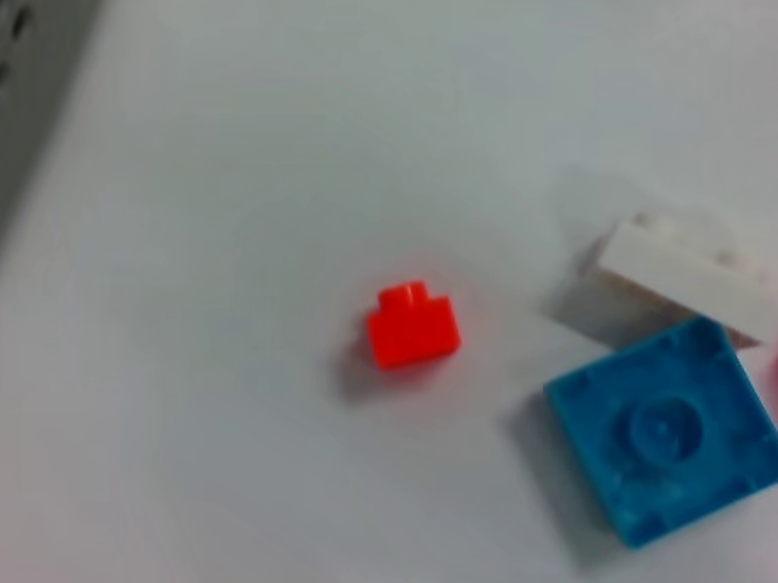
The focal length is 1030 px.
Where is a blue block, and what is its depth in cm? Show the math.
Position in the image: (673, 436)
Edges: (584, 469), (753, 390)
Size in pixels = √((753 − 584)² + (469 − 390)²) = 187 px
Real size ≈ 3.2 cm
Depth = focal length × real size ÷ size in pixels = 1030 × 3.2 ÷ 187 = 17.6 cm
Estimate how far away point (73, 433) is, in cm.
20.1
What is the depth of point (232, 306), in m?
0.202
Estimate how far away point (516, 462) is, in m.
0.193
